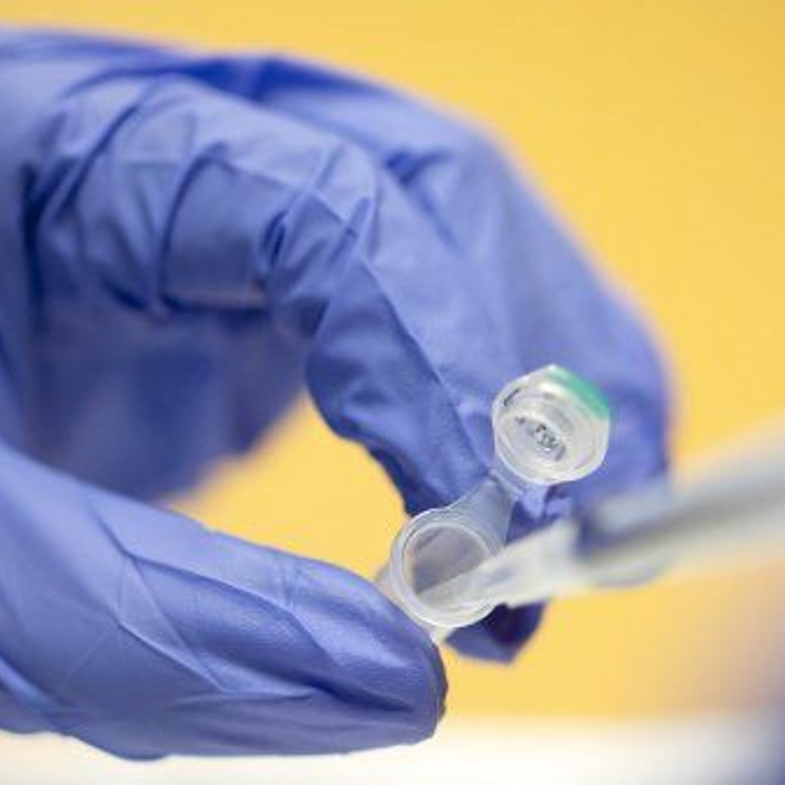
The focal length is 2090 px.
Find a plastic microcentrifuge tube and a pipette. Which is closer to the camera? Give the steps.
Plastic microcentrifuge tube: pixel (481, 519), depth: about 24.5 cm
Pipette: pixel (700, 509), depth: about 20.3 cm
Comparison: 20.3 < 24.5
Closer: pipette
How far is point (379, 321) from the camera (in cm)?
26.5
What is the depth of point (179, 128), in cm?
28.4
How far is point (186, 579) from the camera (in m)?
0.254
